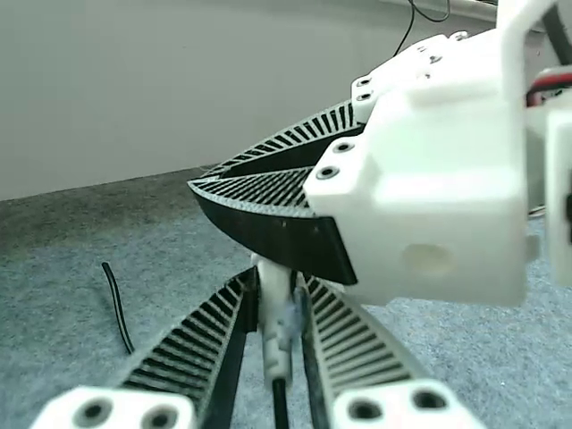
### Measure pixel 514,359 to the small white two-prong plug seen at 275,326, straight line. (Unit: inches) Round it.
Roughly 11 inches.

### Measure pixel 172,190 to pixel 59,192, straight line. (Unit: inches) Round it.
Roughly 5 inches.

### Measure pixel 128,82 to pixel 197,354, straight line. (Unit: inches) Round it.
Roughly 16 inches.

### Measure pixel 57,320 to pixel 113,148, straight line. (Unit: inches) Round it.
Roughly 9 inches.

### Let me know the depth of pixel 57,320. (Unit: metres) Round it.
Roughly 0.28 metres.

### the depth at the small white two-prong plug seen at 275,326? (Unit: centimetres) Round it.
Roughly 12 centimetres.

